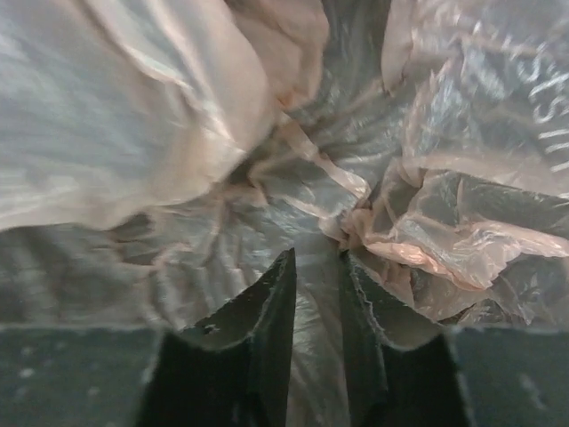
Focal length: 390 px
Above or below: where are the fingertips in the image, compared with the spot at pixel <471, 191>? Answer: below
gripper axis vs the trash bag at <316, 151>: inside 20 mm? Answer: no
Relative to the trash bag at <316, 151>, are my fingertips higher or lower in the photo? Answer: lower
